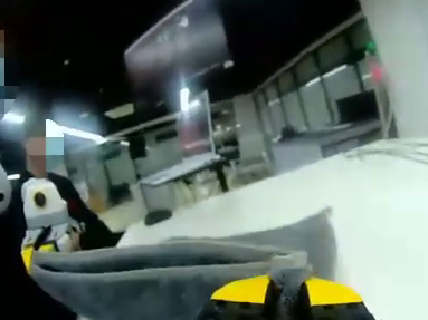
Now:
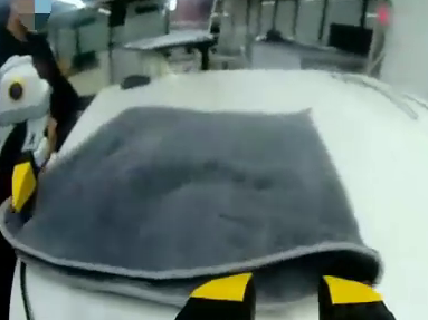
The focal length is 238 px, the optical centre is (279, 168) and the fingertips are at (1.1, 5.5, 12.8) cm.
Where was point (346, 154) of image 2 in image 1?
[360, 238]
